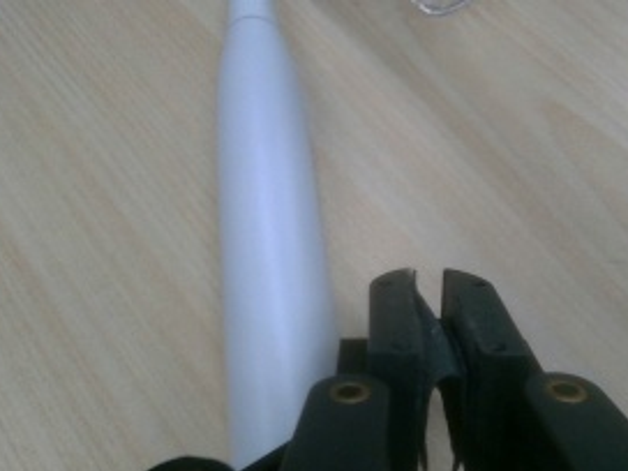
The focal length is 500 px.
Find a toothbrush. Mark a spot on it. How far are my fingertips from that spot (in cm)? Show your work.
Where the fingertips would meet: pixel (419, 306), depth ≈ 11.2 cm
Toothbrush: pixel (280, 319), depth ≈ 9.3 cm
Forward = object depth - fingertip depth = 9.3 - 11.2 = -1.9 cm
Right of the fingertips ≈ -2.7 cm
Down from the fingertips ≈ 0.1 cm
Straight-line distance = sqrt(forward^2 + right^2 + down^2) = sqrt((-1.9)^2 + (-2.7)^2 + 0.1^2) = 3.3 cm
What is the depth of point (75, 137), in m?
0.14
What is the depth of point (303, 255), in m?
0.12
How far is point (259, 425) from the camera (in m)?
0.09
